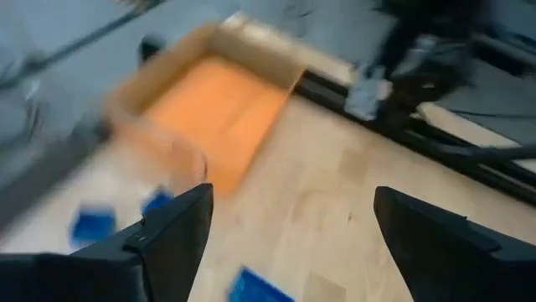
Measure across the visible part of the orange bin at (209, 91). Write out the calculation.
Real span ≈ 19.2 cm
Edges: (148, 62), (266, 133)
Apparent span = sqrt((266 - 148)^2 + (133 - 62)^2) = 138 px
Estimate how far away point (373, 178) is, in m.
0.423
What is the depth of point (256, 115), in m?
0.434
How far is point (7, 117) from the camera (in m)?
1.113
